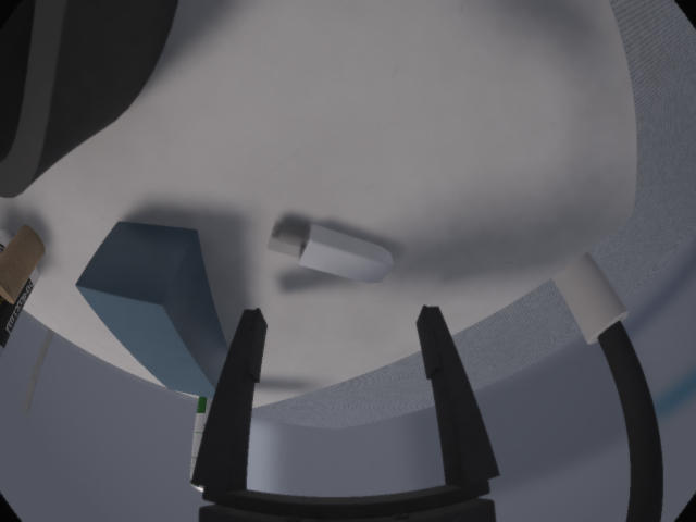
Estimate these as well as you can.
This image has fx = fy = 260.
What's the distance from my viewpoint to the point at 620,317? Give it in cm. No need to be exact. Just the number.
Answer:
23
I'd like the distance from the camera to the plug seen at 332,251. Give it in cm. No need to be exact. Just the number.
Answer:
11
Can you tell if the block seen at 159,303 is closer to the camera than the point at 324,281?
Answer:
Yes
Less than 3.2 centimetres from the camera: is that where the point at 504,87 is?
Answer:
No
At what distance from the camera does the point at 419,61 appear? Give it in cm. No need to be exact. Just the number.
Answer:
6
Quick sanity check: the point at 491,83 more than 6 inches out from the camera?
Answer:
No
